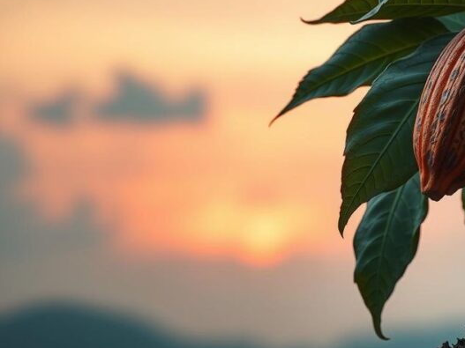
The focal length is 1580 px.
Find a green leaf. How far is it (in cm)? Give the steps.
Position in the image: (386, 130)
Edge pixels: (341, 233), (437, 37)
Span in pixels = √((437 - 341)² + (233 - 37)²) = 218 px
Actual span ≈ 22.2 cm
Distance from the camera = focal length · actual span / span in pixels = 1580 · 22.2 / 218 = 160.9 cm
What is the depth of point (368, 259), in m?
1.781
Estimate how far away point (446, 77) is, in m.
1.508
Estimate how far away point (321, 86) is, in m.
1.738
